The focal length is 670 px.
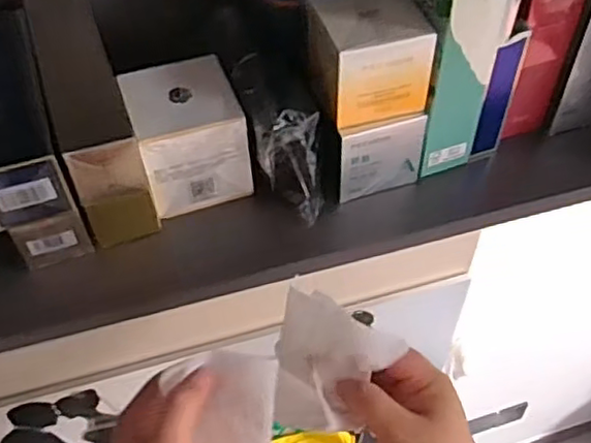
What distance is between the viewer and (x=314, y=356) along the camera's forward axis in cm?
42.8

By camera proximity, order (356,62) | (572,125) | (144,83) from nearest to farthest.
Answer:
(356,62) → (144,83) → (572,125)

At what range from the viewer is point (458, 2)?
0.434 metres

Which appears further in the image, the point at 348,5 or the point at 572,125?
the point at 572,125

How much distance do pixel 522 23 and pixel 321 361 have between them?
27.8cm

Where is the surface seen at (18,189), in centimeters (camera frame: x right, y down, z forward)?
(-17.5, -1.8, 43.9)

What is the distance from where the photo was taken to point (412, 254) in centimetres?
111.1

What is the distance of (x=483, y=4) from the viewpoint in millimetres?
440

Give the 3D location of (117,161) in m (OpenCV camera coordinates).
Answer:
(-0.117, -0.038, 0.459)

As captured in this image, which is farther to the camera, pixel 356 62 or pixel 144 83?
pixel 144 83

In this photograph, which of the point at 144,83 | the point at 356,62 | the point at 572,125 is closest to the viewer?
the point at 356,62

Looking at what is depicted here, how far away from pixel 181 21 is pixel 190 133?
13.7 centimetres

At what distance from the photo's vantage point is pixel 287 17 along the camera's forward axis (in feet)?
1.718

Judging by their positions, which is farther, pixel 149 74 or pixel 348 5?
pixel 149 74

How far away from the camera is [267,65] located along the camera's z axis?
1.659ft

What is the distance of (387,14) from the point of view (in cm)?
45.8

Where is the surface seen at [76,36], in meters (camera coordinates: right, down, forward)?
(-0.172, -0.144, 0.561)

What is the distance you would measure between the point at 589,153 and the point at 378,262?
55.6 centimetres

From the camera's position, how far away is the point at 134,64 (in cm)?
58.0

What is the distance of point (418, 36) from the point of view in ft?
1.477

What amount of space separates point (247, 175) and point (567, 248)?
4.896 ft

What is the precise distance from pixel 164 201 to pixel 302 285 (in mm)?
645

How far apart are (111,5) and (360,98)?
0.742ft
